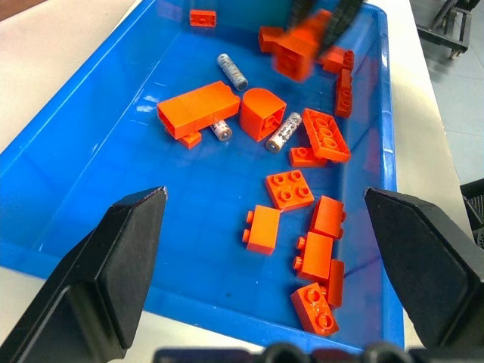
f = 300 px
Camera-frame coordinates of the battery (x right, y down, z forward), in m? [0.032, -0.038, 0.249]
